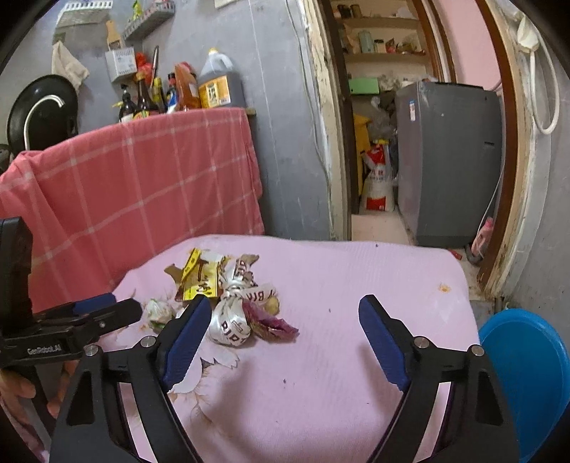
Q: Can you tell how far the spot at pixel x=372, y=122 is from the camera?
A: About 1320 millimeters.
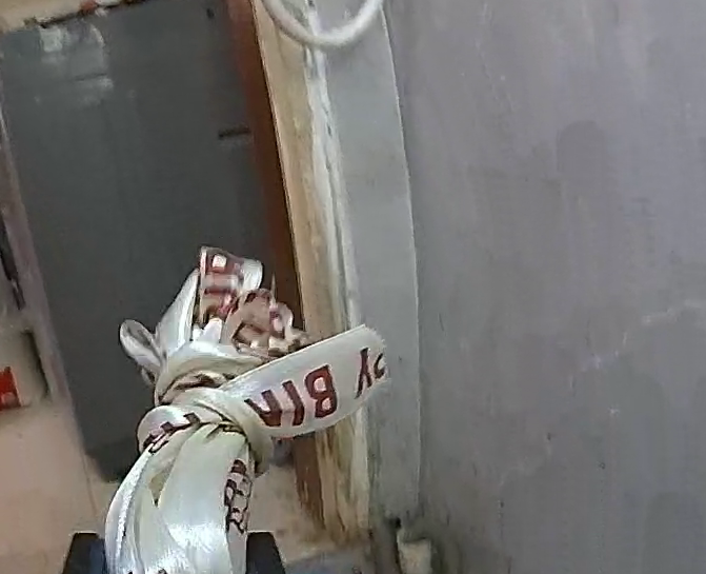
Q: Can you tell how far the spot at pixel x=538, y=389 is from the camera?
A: About 690 millimeters.
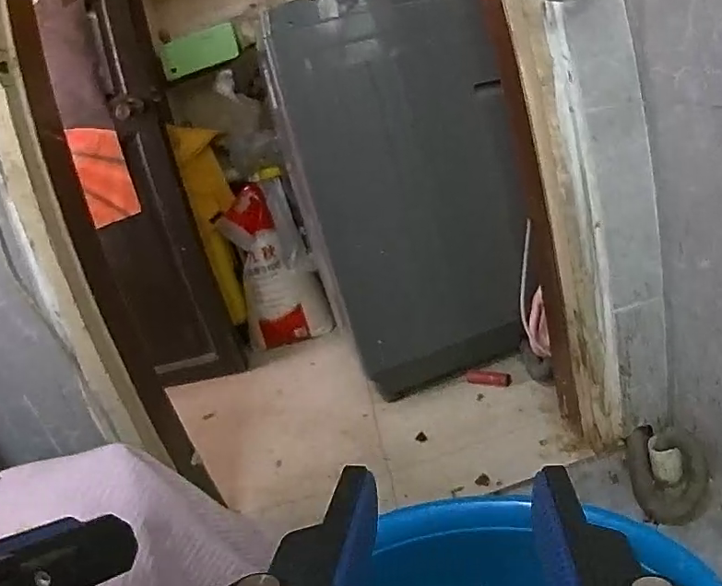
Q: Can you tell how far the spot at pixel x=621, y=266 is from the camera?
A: About 758 millimeters.
